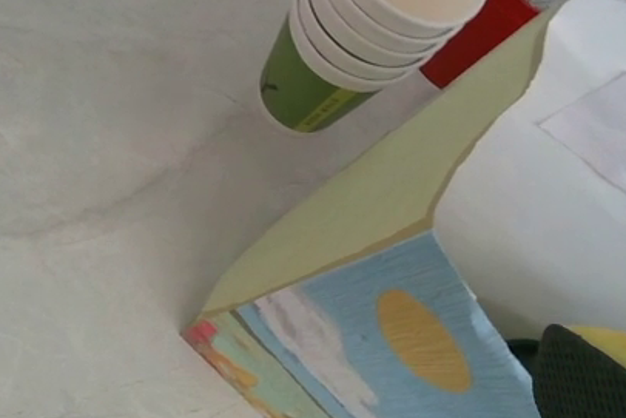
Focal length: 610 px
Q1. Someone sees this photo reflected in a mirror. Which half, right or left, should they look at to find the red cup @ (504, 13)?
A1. left

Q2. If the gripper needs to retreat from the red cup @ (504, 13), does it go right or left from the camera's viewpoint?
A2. left

